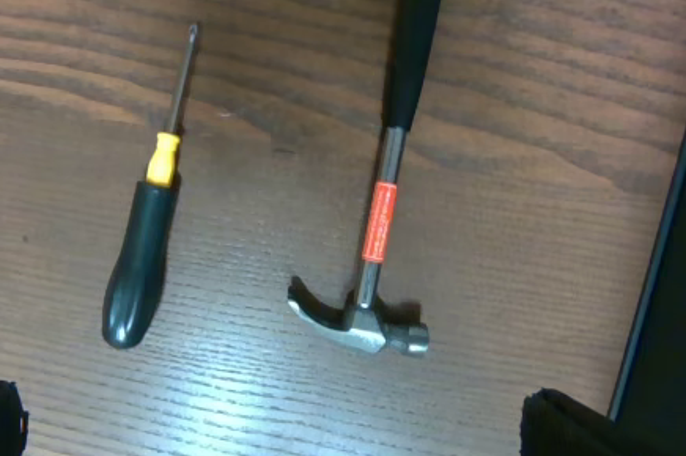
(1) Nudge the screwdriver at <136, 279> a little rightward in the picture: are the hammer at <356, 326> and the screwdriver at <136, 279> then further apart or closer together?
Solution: Closer together.
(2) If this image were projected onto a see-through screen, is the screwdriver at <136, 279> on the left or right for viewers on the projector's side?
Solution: Left.
